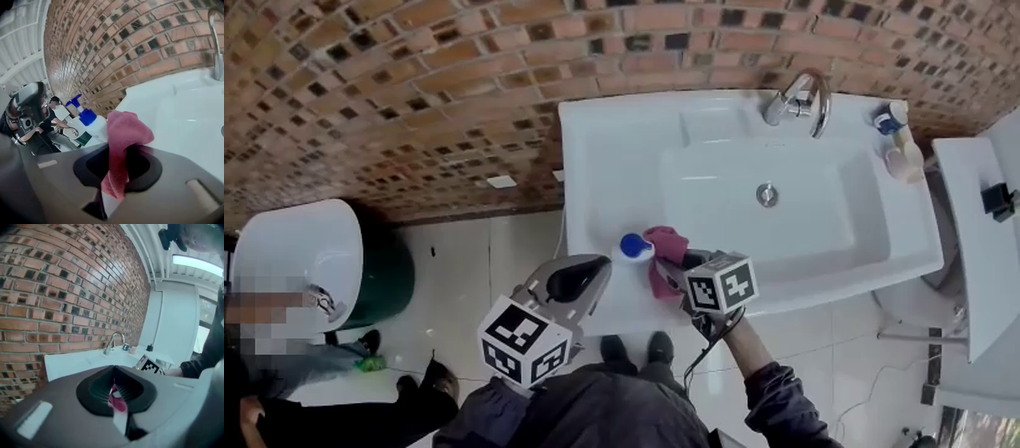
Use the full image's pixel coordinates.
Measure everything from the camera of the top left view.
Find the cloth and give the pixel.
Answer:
(121, 131)

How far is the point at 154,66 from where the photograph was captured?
24.6 cm

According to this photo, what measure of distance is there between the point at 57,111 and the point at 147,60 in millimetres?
3475

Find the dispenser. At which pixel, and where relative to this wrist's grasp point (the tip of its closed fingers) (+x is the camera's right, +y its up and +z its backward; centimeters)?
[92, 123], offset (-3.9, 3.0, -0.7)

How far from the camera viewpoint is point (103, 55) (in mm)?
351

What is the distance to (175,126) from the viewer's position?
0.14 metres

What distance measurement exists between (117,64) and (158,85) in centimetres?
26.6

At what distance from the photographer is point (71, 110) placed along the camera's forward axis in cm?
232.8

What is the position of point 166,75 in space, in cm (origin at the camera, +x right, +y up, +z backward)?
(26.6, 18.4, -23.6)

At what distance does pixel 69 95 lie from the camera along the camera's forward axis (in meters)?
1.35

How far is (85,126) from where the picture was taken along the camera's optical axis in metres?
0.12

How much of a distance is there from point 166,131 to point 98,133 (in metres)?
0.18

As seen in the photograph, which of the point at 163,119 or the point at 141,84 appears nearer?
the point at 163,119

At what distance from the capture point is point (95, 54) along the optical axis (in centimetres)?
36.8

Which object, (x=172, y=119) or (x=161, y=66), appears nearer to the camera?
(x=172, y=119)

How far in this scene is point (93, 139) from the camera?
0.24 m

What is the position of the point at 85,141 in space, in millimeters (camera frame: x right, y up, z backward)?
(-512, -554, -1160)

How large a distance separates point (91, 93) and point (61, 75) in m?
0.78

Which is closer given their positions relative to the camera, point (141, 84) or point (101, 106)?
point (141, 84)
